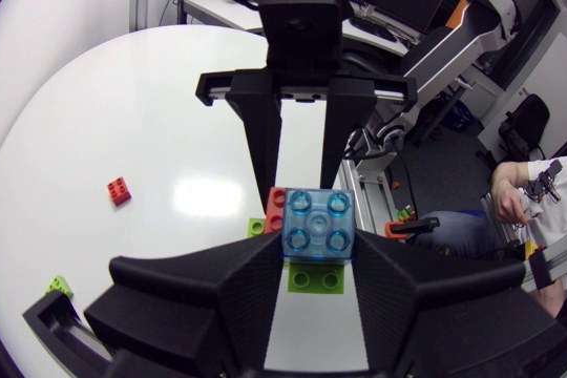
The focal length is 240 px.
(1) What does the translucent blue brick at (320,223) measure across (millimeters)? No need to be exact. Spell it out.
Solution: Thirty millimetres.
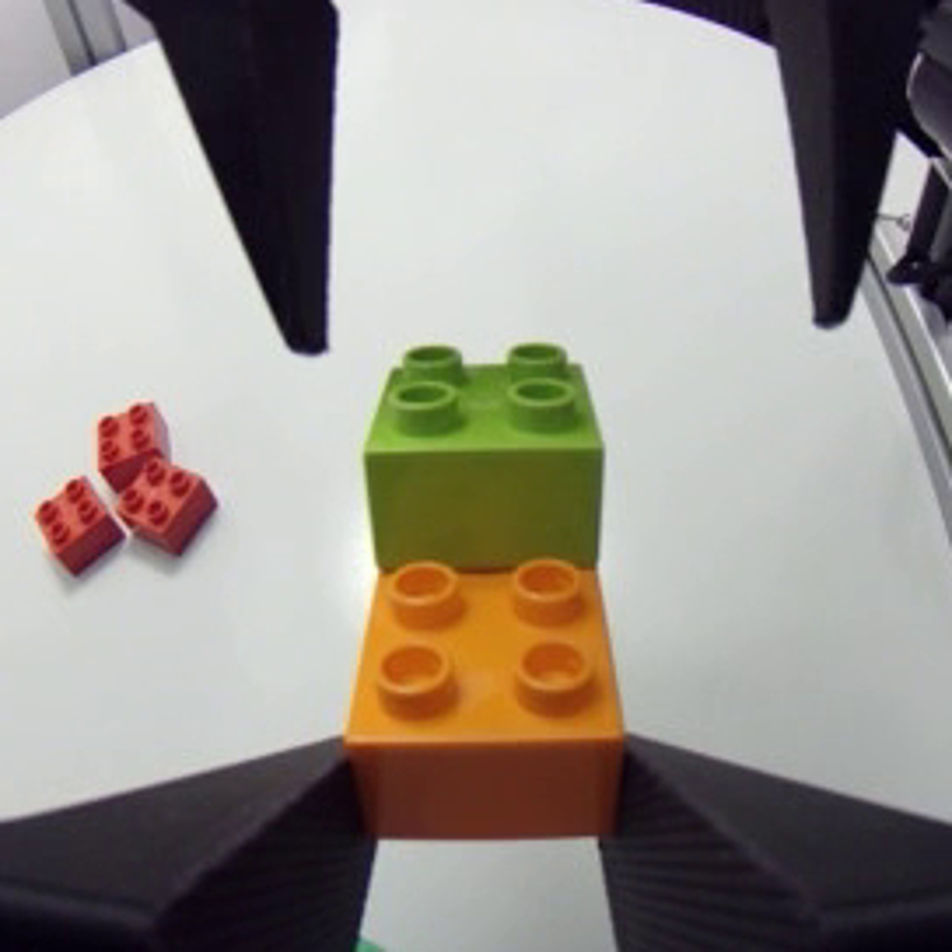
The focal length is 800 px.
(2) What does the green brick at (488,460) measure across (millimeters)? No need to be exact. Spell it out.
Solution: Thirty-one millimetres.
